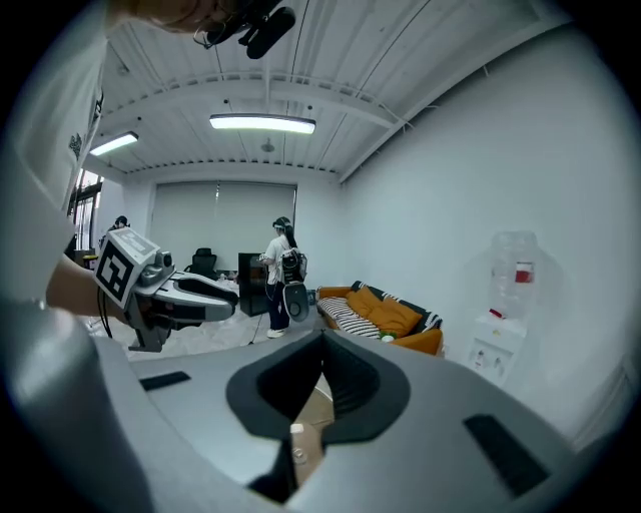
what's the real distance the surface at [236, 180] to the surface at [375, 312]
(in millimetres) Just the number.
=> 3777
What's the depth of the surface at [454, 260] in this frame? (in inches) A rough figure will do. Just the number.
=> 42
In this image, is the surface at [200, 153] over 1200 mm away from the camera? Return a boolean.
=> True
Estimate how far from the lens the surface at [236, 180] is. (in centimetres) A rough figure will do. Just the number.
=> 300
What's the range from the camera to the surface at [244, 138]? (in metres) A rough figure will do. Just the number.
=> 2.06
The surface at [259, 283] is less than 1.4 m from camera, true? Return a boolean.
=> False
